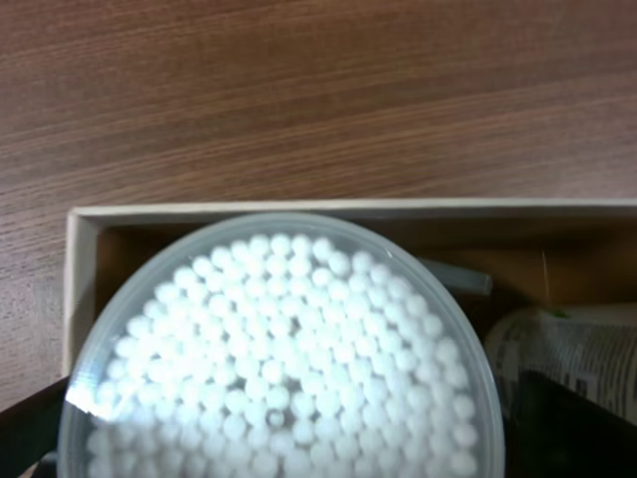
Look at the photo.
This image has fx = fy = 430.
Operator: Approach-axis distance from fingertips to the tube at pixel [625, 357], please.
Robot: Along the tool axis, the tube at pixel [625, 357] sits beyond the tool tip by 1.6cm.
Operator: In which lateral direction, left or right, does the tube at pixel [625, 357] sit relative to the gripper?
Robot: The tube at pixel [625, 357] is positioned to the gripper's right.
